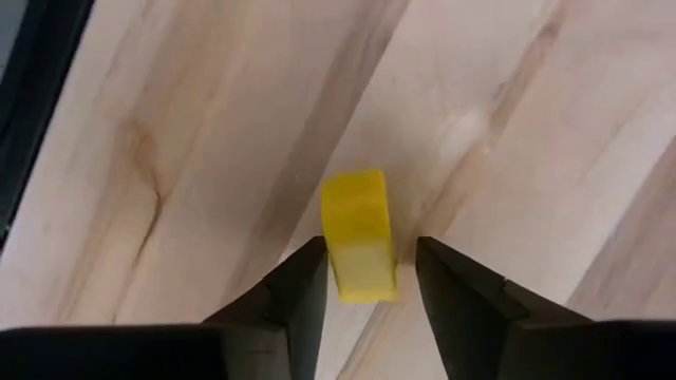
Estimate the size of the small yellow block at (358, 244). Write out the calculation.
True size ≈ 3.9 cm
Opposite edges: (349, 173), (366, 303)
Apparent size = √((366 - 349)² + (303 - 173)²) = 131 px
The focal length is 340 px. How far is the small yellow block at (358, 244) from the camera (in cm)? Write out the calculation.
Distance from the camera = focal length · true size / apparent size = 340 · 3.9 / 131 = 10.1 cm
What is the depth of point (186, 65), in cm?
11.5
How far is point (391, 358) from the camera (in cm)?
11.5
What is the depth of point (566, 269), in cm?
10.6
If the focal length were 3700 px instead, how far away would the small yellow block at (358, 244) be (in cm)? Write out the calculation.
Distance from the camera = focal length · true size / apparent size = 3700 · 3.9 / 131 = 110.2 cm
